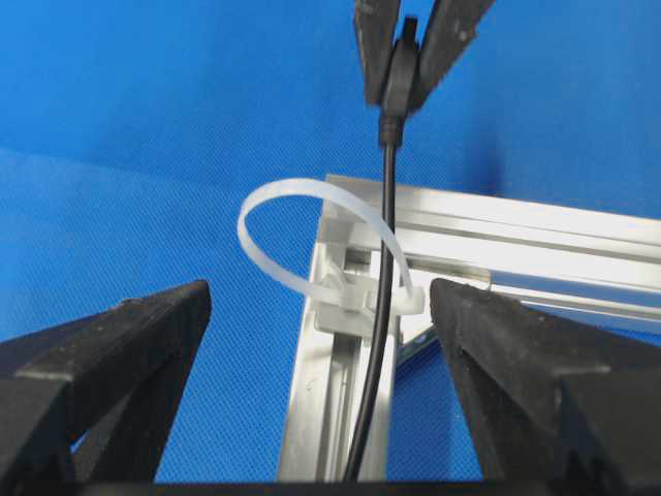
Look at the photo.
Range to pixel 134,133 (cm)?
25.7 centimetres

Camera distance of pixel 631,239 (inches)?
8.2 inches

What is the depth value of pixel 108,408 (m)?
0.104 metres

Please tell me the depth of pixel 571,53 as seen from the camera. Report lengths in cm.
28.7 centimetres

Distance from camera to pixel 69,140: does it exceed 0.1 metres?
yes

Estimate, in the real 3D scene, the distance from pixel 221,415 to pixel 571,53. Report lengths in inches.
8.3 inches

